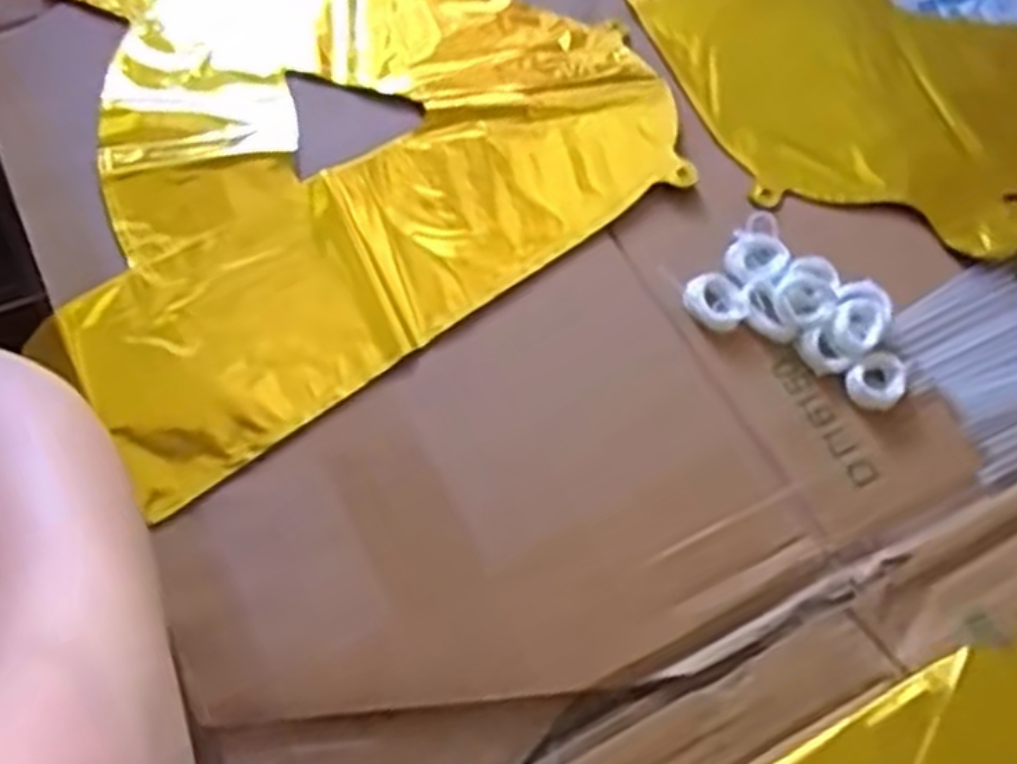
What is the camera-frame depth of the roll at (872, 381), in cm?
45.0
